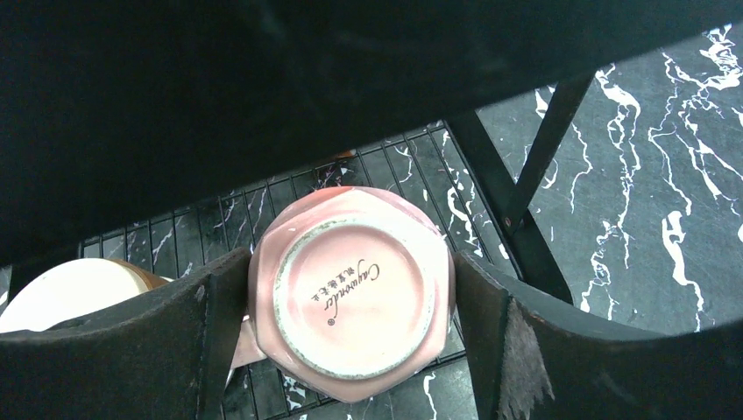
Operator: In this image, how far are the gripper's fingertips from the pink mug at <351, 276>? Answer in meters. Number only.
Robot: 0.037
